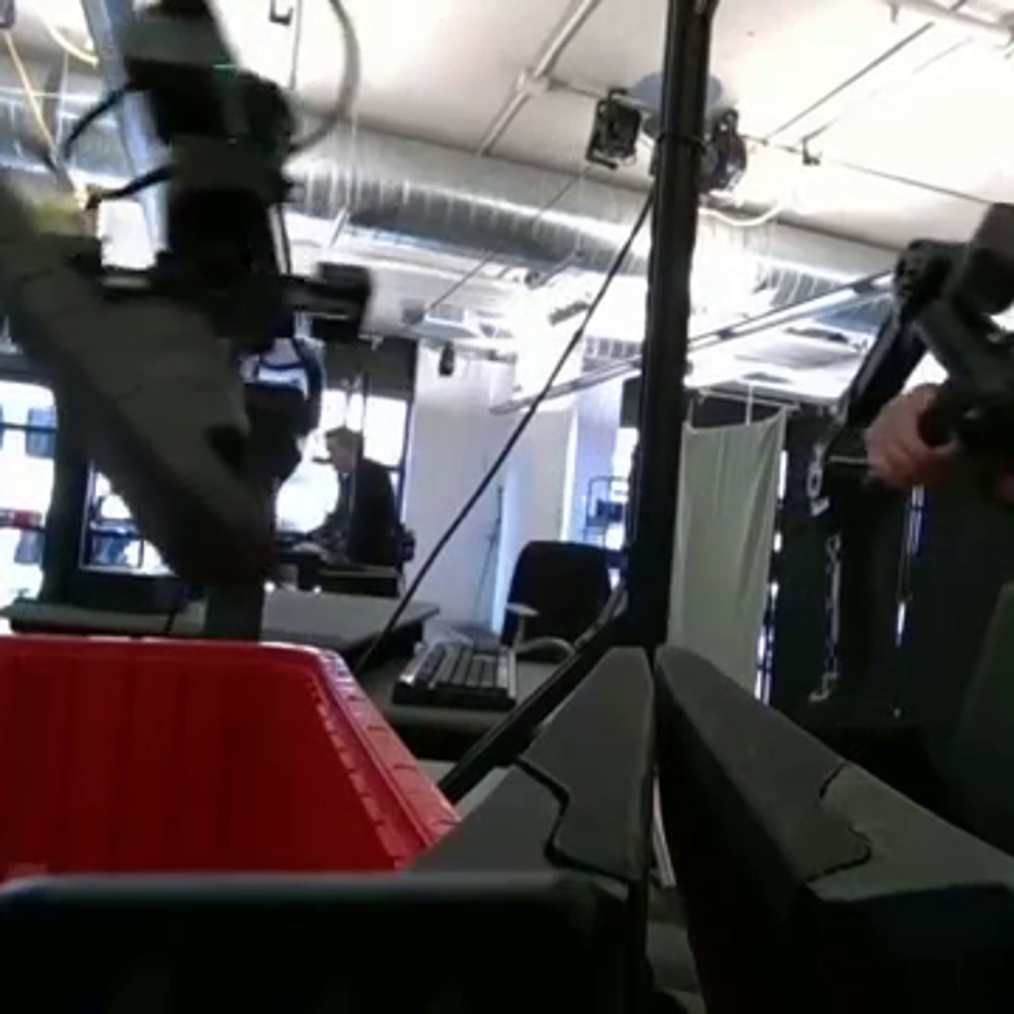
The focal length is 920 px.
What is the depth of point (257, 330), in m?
0.538
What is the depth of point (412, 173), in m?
4.414
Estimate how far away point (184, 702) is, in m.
0.588
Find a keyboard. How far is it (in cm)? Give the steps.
Location: (460, 674)
Endpoints: (408, 672), (515, 680)
Apparent span = sqrt((515 - 408)^2 + (680 - 672)^2) = 107 px
Actual span ≈ 15.0 cm
Distance = focal length * actual span / apparent span = 920 * 15.0 / 107 = 129.0 cm
